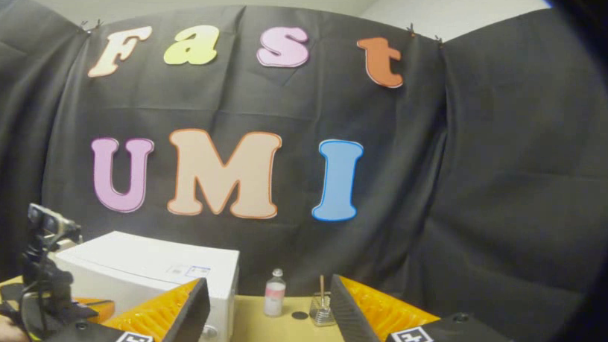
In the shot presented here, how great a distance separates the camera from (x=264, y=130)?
2.642ft

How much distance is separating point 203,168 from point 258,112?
0.965 feet

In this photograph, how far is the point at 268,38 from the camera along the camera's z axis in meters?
0.821

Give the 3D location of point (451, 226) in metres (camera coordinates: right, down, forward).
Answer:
(0.577, 0.230, 0.771)

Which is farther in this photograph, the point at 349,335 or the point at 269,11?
the point at 269,11

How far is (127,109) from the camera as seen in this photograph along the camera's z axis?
0.697 metres

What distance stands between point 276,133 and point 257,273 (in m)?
0.569

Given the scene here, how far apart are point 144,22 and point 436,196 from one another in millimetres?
1566

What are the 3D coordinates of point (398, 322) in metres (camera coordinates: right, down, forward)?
(0.051, 0.083, 0.090)

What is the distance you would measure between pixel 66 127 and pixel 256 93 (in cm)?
84.9

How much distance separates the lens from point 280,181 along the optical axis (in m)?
0.806

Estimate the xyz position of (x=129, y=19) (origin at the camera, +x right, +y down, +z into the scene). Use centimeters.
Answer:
(-80.7, -88.4, 70.1)

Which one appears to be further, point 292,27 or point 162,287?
point 292,27

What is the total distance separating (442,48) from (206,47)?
1.086 meters

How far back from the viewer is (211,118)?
76.2 cm

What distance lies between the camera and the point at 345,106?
2.786 feet

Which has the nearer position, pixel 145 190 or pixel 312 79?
pixel 145 190

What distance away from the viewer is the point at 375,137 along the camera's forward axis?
0.876 meters

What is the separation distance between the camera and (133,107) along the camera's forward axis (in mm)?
703

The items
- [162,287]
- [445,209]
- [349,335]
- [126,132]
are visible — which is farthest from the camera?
[445,209]

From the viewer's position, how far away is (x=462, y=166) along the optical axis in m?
0.778

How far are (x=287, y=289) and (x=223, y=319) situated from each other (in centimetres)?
46.7

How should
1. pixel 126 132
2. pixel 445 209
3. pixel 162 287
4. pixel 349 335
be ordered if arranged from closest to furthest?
1. pixel 349 335
2. pixel 162 287
3. pixel 126 132
4. pixel 445 209
